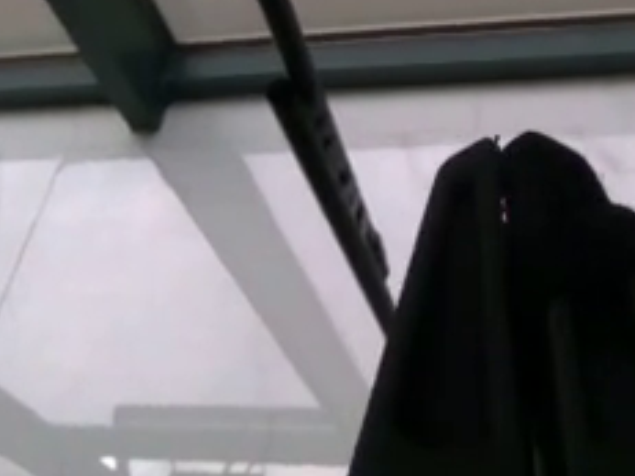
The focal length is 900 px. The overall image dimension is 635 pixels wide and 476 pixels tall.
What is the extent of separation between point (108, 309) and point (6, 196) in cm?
33.3

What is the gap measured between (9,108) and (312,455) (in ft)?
3.04

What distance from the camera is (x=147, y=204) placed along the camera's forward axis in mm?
1552

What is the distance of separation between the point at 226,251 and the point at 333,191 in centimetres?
76.2

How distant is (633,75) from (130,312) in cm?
90.4

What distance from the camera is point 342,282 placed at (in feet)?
4.54

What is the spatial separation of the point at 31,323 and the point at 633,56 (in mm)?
1061

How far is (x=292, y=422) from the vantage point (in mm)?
1283

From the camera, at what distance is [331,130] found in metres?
0.70

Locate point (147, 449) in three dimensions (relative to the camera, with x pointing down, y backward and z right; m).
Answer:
(0.298, -1.317, -0.234)

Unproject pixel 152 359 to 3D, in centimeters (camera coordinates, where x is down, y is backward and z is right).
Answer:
(18.0, -139.2, -24.1)

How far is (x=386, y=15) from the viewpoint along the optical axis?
5.040 ft

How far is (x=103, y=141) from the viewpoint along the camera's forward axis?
1652 mm

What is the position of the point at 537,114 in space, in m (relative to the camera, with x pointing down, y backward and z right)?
(-0.205, -1.447, 0.367)

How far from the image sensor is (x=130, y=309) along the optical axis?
1.45 m

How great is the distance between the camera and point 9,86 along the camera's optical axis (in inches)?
67.51

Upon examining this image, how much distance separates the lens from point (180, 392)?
4.441ft
